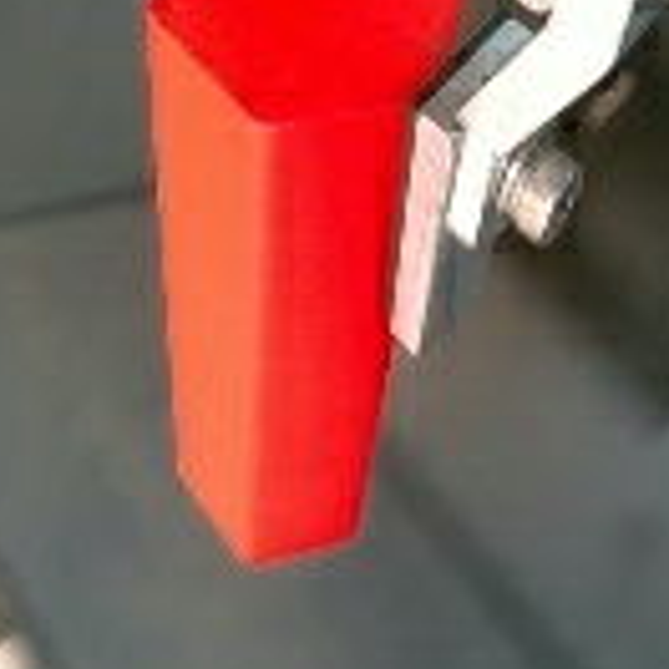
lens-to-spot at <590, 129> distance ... 40.8 cm
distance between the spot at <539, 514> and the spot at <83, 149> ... 32.8 cm
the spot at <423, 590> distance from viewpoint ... 44.9 cm
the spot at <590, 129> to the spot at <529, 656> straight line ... 21.4 cm
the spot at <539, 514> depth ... 44.4 cm
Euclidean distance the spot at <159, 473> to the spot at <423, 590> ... 16.0 cm
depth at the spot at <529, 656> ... 44.2 cm
